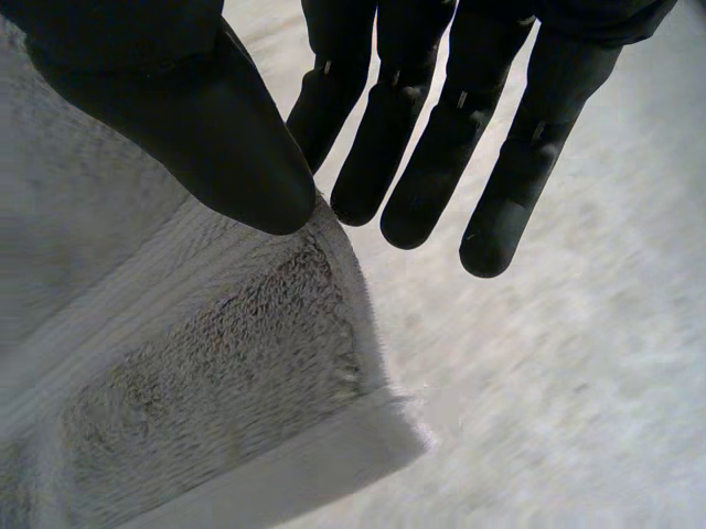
distance to the point at (644, 261) minus distance to the point at (431, 252) - 0.139 m
camera range to the point at (599, 180) - 0.799 m
the point at (631, 141) camera range - 0.853 m
